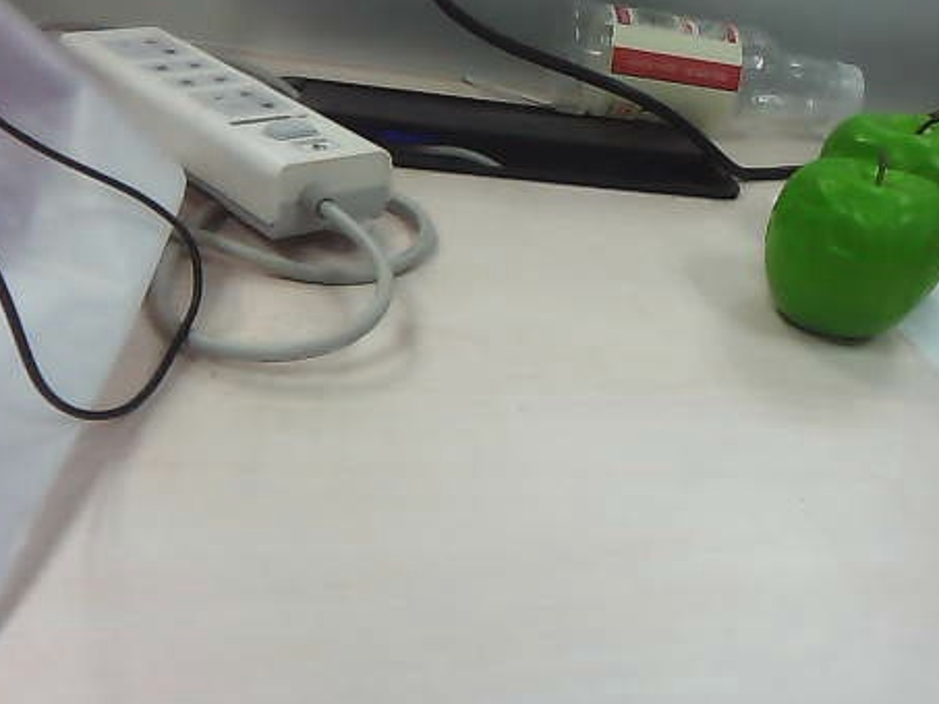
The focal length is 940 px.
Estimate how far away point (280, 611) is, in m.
0.259
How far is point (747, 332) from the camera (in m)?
0.423
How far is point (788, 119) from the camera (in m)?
0.634
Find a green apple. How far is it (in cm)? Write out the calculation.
Position in the image: (859, 228)
Endpoints: (827, 333), (884, 163)
Size in the image = √((884 − 827)² + (333 − 163)²) = 179 px
True size ≈ 7.8 cm
Distance from the camera = focal length × true size ÷ size in the image = 940 × 7.8 ÷ 179 = 41.0 cm
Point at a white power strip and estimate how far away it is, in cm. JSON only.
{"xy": [247, 143], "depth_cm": 38.7}
